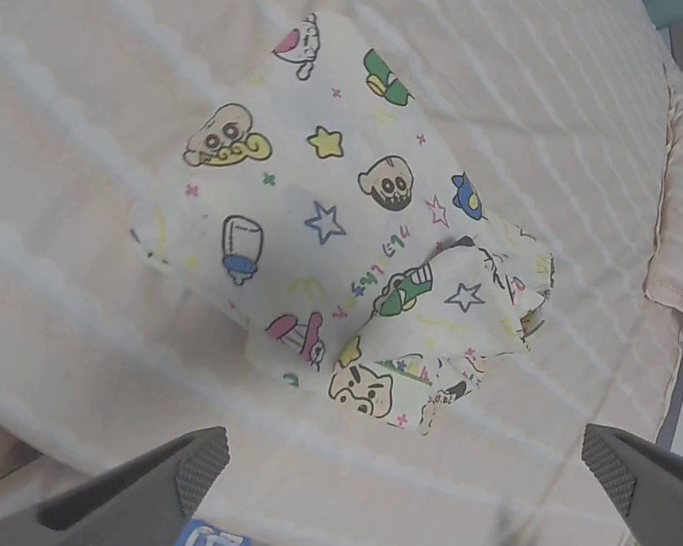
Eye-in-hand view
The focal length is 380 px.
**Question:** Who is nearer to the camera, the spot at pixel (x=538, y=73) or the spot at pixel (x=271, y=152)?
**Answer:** The spot at pixel (x=271, y=152) is the nearer one.

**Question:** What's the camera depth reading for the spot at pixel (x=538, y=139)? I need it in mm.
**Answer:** Somewhere near 399 millimeters.

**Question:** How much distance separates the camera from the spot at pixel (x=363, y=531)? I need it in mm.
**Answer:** Its depth is about 290 millimeters.

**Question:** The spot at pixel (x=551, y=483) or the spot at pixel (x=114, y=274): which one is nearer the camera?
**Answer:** The spot at pixel (x=114, y=274) is nearer.

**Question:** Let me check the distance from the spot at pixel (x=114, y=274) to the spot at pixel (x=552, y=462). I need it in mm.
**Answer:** It comes to 518 millimeters.

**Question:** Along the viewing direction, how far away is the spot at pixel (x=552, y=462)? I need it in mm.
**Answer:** 423 millimeters from the camera.

